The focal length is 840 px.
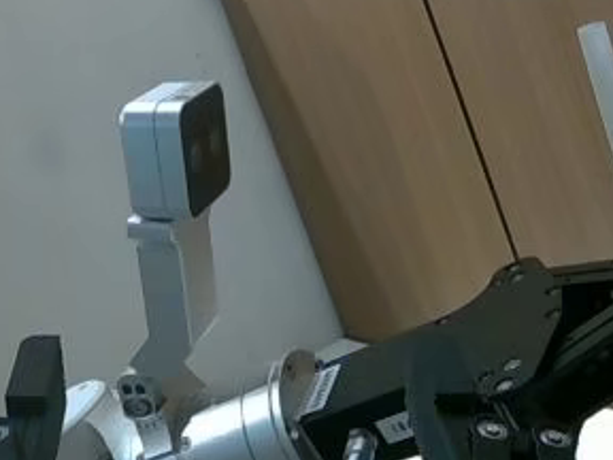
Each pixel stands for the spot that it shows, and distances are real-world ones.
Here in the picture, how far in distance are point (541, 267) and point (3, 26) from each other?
0.685 metres

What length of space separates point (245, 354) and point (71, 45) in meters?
0.397

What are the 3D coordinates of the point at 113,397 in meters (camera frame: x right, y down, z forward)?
(-0.083, 0.072, 0.356)

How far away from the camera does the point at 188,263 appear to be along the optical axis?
0.306m

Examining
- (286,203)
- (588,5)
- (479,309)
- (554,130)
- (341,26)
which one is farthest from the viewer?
(286,203)

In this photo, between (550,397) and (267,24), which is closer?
(550,397)

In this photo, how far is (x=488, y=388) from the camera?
25.7 cm

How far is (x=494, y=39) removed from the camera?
627 mm

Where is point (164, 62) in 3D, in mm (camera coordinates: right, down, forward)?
(-158, -186, 910)

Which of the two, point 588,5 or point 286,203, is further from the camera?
point 286,203

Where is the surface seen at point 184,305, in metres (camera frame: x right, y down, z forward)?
(-0.046, 0.028, 0.310)

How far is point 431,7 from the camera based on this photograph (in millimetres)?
668

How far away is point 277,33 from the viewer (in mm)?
875

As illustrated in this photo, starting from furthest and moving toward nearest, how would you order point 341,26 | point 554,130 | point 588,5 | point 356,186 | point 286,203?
point 286,203
point 356,186
point 341,26
point 554,130
point 588,5

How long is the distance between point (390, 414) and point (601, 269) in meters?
0.084

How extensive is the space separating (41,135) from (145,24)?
0.170 metres

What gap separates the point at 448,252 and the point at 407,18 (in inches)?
8.70

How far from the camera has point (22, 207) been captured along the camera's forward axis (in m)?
0.841

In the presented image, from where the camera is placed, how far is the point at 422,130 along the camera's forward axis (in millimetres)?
746

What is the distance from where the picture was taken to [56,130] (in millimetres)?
855

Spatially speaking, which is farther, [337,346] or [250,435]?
[337,346]

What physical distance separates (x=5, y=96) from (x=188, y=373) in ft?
1.950

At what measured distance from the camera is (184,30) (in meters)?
0.920
